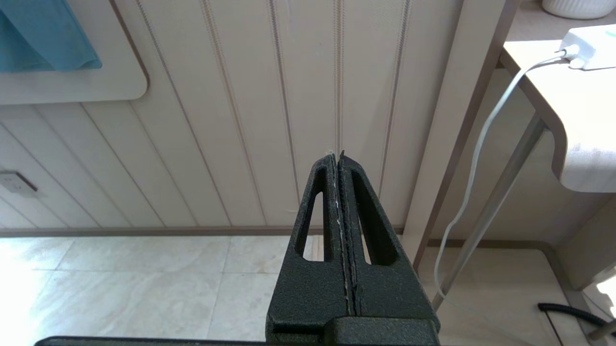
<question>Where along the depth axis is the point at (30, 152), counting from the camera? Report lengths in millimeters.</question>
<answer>Its depth is about 780 millimeters.</answer>
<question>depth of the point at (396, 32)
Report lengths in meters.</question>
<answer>Roughly 0.552 meters.</answer>
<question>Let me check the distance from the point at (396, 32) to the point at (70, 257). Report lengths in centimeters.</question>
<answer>approx 113.5 centimeters</answer>
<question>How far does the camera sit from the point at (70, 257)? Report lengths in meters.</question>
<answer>0.985 meters from the camera.</answer>
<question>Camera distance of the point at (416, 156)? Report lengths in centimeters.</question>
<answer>Depth: 75.6 centimeters.</answer>
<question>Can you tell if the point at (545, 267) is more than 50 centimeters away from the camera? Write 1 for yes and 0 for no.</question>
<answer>1</answer>
